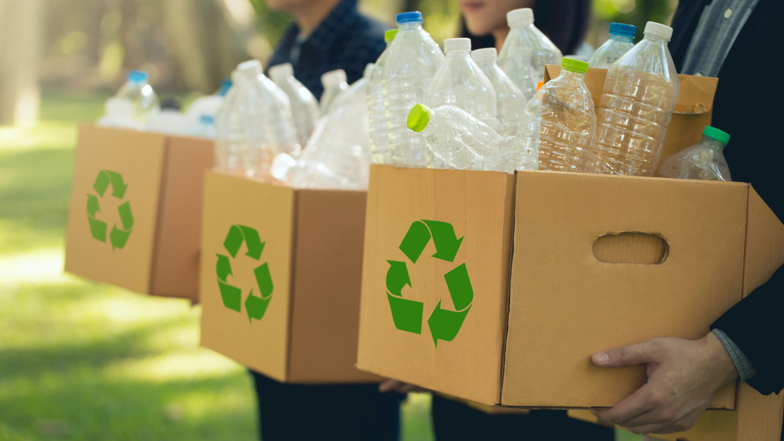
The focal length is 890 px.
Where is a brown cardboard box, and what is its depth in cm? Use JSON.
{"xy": [282, 278], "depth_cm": 121.3}
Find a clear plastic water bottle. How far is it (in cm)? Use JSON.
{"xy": [408, 85], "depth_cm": 118.3}
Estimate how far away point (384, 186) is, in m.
1.069
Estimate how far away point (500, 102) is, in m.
1.141
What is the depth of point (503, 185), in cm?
95.1
